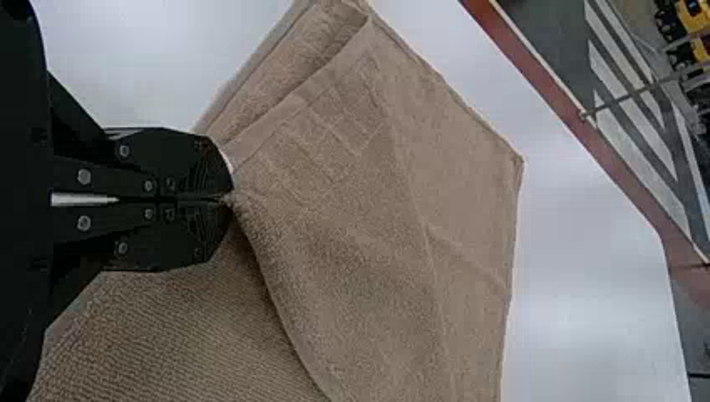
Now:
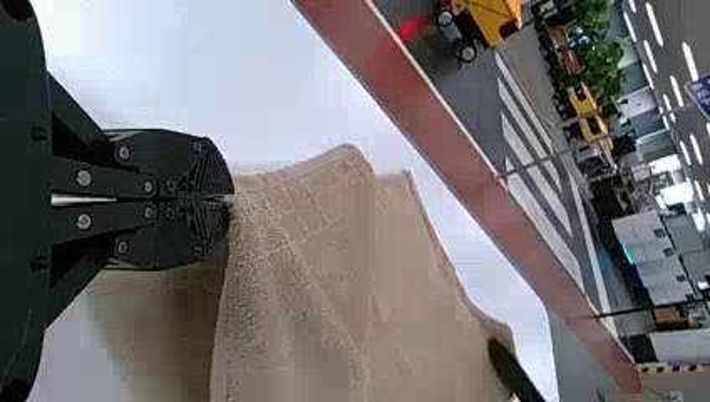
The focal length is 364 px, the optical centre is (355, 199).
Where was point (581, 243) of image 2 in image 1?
[689, 186]
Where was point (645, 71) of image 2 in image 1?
out of view
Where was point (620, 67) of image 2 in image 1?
out of view
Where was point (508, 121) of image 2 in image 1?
[596, 50]
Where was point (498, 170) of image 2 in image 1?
[584, 106]
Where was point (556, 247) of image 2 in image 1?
[657, 189]
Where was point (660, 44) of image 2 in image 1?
out of view
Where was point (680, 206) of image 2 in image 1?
out of view
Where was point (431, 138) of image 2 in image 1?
hidden
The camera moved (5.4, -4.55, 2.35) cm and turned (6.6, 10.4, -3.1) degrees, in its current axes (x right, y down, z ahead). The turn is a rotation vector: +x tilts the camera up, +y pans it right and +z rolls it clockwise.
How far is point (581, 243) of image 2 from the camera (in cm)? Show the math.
Match in image 1: (689, 186)
Lens distortion: small
Corrected for the turn = (689, 186) rotated by (-6.6, -10.4, 3.1) degrees = (584, 241)
Shift in x = 584 - 581 = 3 px, too small to triangulate
Estimated depth: about 563.3 cm
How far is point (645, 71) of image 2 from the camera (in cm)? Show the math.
Match in image 1: out of view, so can't triangulate
Estimated depth: about 766.0 cm
